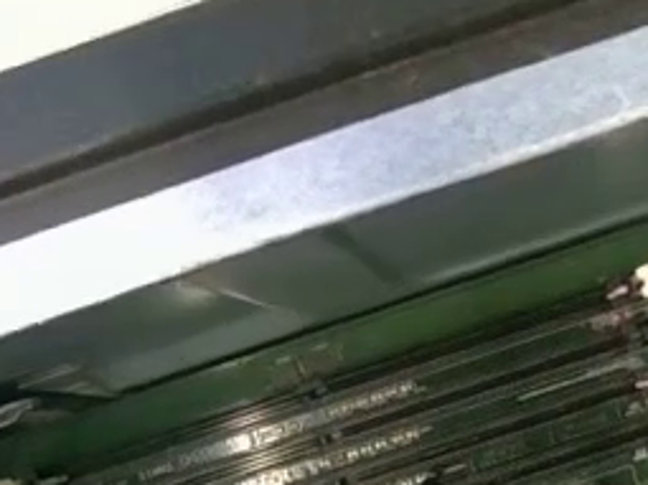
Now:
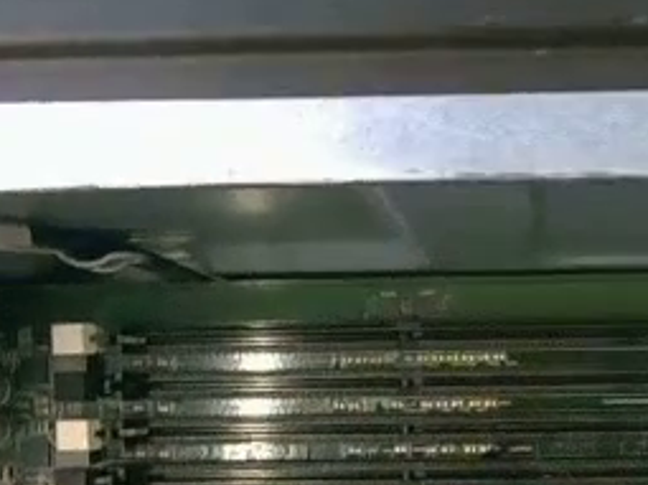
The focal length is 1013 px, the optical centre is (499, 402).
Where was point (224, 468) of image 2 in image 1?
out of view
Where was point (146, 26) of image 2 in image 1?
out of view
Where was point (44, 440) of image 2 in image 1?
out of view
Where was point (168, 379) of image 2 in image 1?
out of view
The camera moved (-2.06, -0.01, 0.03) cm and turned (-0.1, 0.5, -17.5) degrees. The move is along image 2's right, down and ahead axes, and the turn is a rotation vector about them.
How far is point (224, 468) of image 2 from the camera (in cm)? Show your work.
Match in image 1: out of view, so can't triangulate
Depth ~ 22.5 cm
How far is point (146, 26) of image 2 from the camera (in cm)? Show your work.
Match in image 1: out of view, so can't triangulate
Depth ~ 7.5 cm
